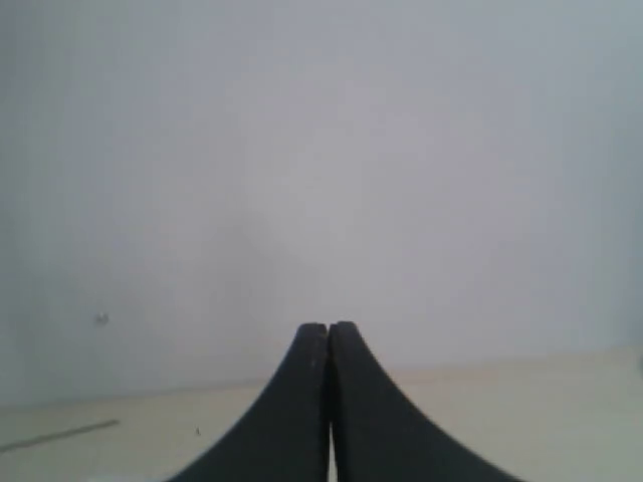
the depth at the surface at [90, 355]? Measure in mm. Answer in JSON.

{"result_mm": 591}

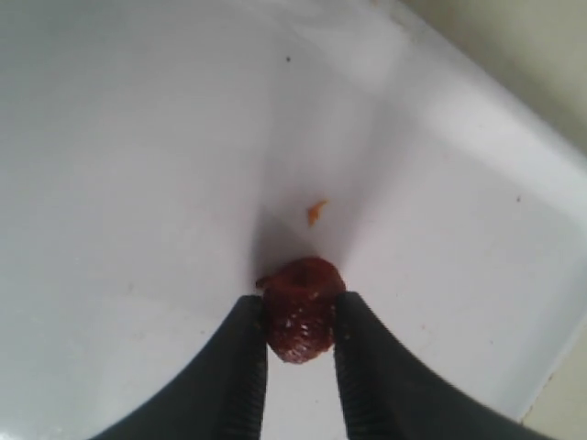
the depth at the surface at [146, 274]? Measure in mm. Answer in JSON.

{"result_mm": 119}

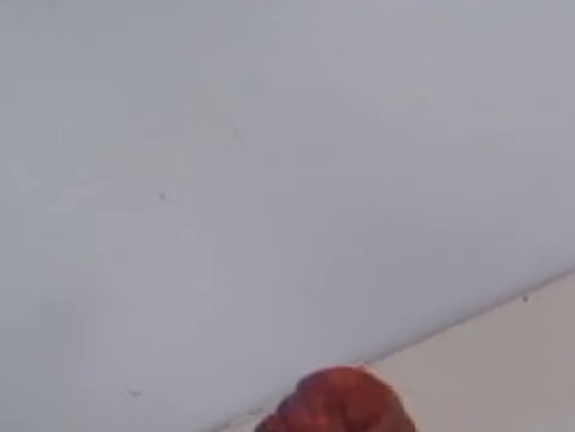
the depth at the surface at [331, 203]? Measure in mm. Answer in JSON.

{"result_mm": 344}

